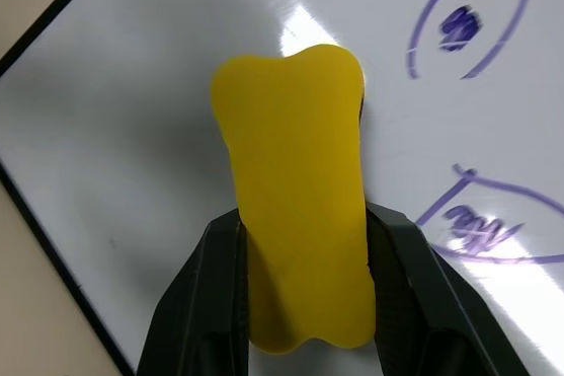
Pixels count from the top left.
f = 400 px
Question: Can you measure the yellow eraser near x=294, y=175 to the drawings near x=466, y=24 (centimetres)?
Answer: About 6.0 centimetres

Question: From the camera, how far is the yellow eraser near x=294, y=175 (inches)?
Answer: About 3.3 inches

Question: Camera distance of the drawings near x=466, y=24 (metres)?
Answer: About 0.098 metres

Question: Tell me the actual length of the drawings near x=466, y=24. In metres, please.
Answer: About 0.012 metres

